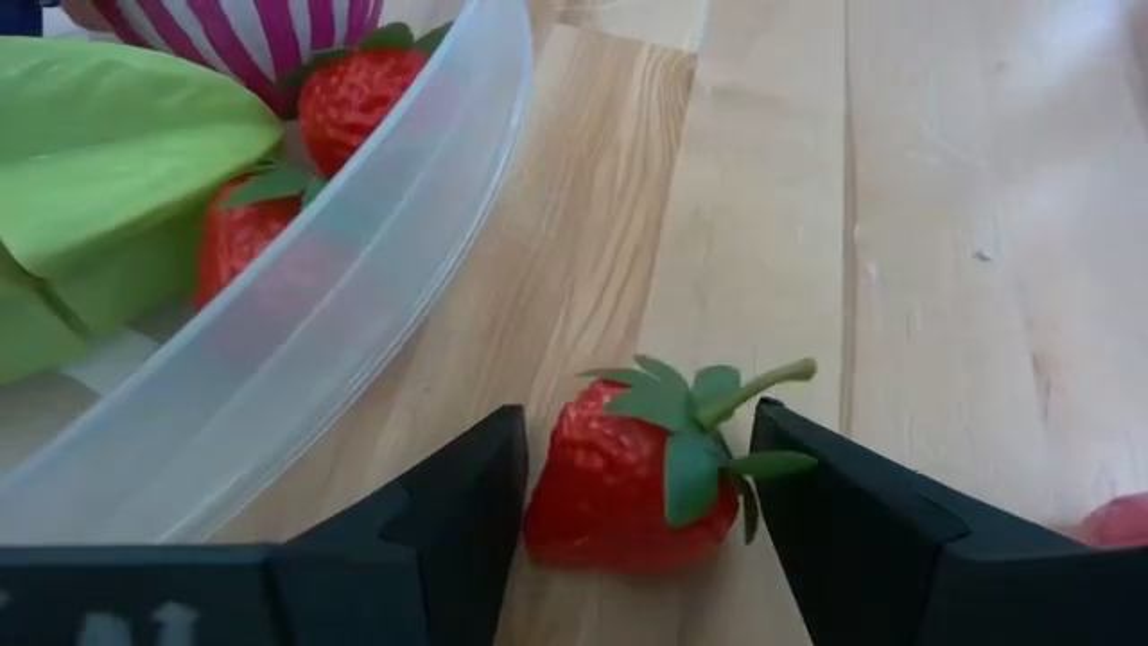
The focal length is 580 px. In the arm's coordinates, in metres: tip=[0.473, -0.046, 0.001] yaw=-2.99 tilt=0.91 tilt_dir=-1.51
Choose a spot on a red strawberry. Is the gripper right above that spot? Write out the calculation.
Red strawberry: pixel (639, 476)
Where the gripper would land: (633, 430)
Offset right in the image ≈ -0.002 m
Offset up in the image ≈ -0.013 m
Image right, in the arm's axes = (cos(yaw), sin(yaw)) = (cos(-2.99), sin(-2.99)) = (-0.989, -0.151)
Image up, in the arm's axes = (-sin(yaw), cos(yaw)) = (0.151, -0.989)
Move = offset right × image right + offset up × image up = -0.002 × (-0.989, -0.151) + (-0.013) × (0.151, -0.989) = (0.000, 0.013) m
New position = tip + move = (0.473, -0.046) + (0.000, 0.013) = (0.473, -0.033) m
Length of the move = √(0.000² + 0.013²) = 0.013 m
Lined up (within 0.02 m)? 0.013 < 0.02, so yes
